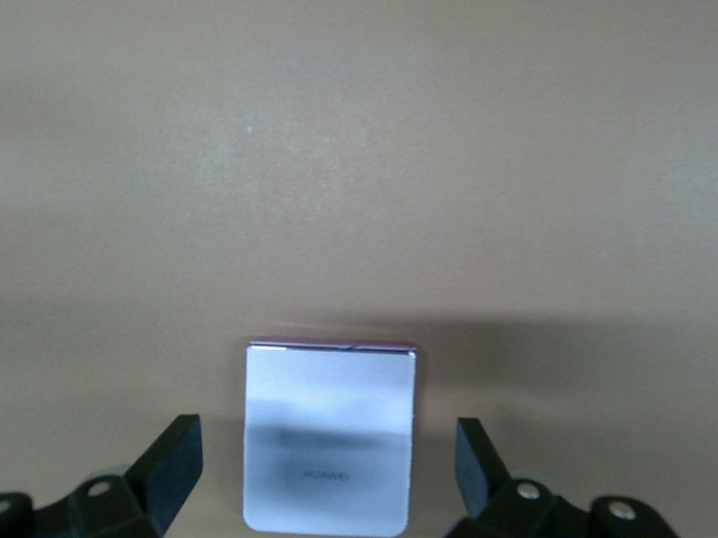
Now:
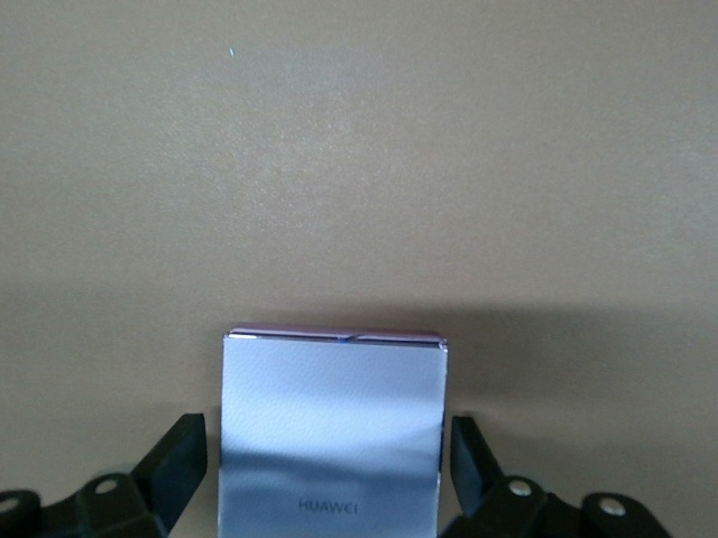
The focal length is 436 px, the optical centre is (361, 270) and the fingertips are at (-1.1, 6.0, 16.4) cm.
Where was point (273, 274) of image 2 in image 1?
[281, 285]
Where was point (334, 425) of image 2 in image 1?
[331, 413]
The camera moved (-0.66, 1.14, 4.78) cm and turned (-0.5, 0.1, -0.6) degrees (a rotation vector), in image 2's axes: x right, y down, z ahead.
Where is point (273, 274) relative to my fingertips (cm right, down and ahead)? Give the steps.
Match in image 1: (281, 285)
Lens distortion: small
With the camera's turn undone = (281, 285) rotated by (0.5, -0.1, 0.6) degrees = (280, 280)
Shift in x = 280 - 273 = 7 px, too small to triangulate
Estimated depth ≈ 15.8 cm
Right of the camera = (x - centre x) · depth / focal length = (273 - 361) · 15.8 / 436 = -3.2 cm
Down from the camera = (y - centre y) · depth / focal length = (274 - 270) · 15.8 / 436 = 0.1 cm
From the fingertips = (right, down, depth) - fingertips = (-3.2, 0.1, 15.8) - (-1.1, 6.0, 16.4) = (-2.1, -5.9, -0.6) cm
Between the fingers? no
